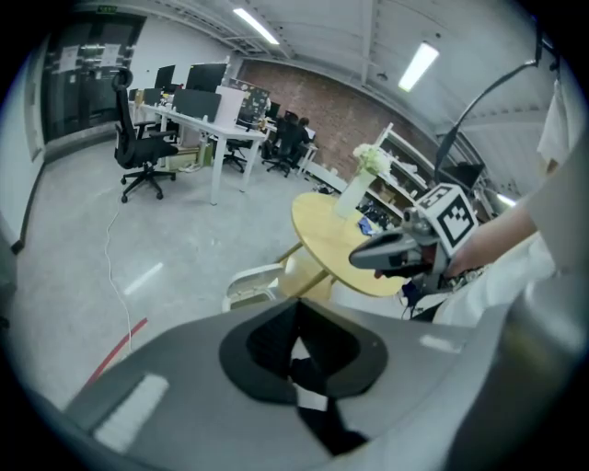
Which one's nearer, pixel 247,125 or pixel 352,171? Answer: pixel 247,125
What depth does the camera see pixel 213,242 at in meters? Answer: 1.04 meters
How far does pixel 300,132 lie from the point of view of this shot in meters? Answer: 2.40 meters
